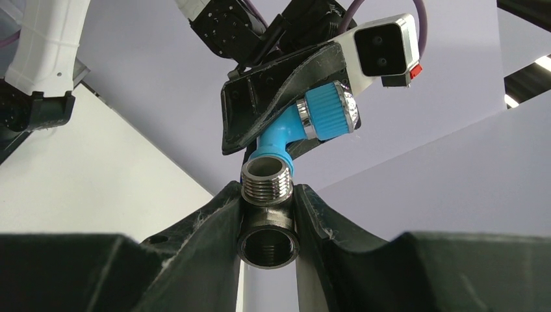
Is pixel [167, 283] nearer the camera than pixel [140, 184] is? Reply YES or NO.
YES
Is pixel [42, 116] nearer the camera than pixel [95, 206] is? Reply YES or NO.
YES
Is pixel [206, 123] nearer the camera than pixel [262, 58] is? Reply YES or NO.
NO
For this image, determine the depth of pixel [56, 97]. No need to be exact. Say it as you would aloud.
seventeen inches
